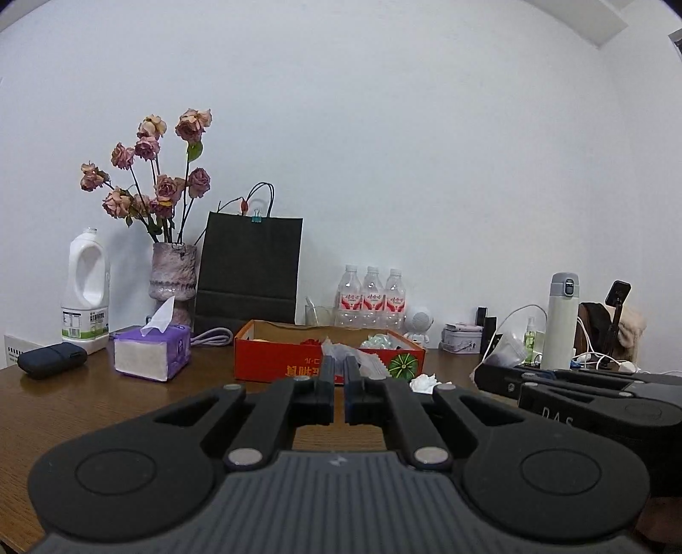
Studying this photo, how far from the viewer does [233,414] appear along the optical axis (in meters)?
0.081

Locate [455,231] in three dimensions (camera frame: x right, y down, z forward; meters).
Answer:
(0.355, -0.165, 0.922)

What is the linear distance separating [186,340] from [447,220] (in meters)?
0.780

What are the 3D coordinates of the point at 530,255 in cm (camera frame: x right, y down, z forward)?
(65.8, -10.4, 95.5)

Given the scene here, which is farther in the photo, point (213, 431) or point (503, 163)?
point (503, 163)

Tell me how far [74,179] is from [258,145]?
690 mm

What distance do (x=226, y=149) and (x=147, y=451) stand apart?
949 mm

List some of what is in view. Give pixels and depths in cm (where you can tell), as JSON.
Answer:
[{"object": "black paper bag", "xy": [249, 268], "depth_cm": 75.3}, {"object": "purple tissue pack", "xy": [154, 352], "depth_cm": 41.5}, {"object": "crinkled clear packet", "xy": [375, 362]}]

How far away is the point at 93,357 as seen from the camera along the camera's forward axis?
0.448m

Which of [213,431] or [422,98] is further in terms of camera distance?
[422,98]

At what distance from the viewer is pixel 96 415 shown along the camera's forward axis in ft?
0.882

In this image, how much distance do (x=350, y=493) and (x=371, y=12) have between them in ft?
4.500

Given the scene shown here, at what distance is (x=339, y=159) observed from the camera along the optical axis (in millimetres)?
880

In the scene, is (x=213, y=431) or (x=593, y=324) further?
(x=593, y=324)

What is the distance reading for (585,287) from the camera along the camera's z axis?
0.992m

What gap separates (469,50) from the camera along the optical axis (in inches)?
36.51

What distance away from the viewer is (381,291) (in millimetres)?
867

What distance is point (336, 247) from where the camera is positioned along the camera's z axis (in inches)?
34.80
